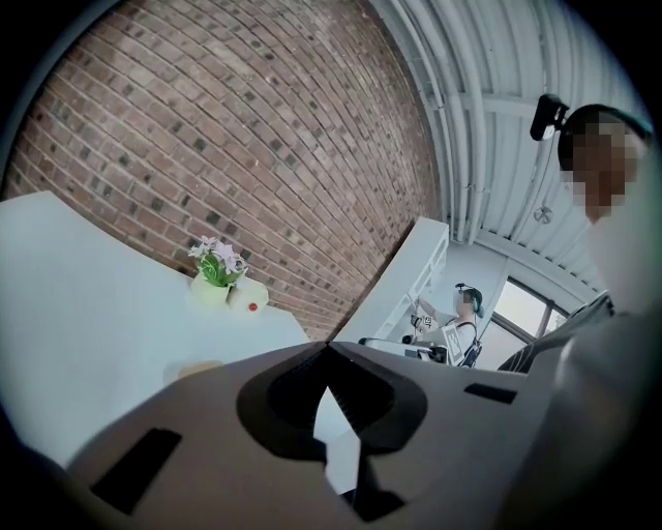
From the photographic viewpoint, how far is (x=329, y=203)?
0.712m

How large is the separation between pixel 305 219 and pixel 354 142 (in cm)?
45.4

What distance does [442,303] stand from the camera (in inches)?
70.18

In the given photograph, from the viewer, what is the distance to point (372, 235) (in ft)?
3.327

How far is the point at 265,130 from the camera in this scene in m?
0.424

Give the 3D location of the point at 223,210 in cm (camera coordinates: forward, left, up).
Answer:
(47.0, 36.6, 19.1)

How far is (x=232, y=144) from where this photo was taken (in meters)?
0.388

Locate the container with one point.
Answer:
[197,367]

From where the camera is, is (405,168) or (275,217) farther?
(405,168)

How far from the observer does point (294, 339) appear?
60.8cm

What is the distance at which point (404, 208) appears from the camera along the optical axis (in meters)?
1.120

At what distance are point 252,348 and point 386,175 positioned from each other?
1.085 meters

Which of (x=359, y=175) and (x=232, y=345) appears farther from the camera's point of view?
(x=359, y=175)

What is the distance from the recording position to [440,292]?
1.846 m

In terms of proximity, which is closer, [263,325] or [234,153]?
[234,153]

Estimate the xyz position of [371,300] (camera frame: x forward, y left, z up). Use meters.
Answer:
(1.158, -0.329, -0.272)

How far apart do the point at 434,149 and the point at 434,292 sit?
1.708 m

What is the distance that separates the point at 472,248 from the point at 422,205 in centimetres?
136.6
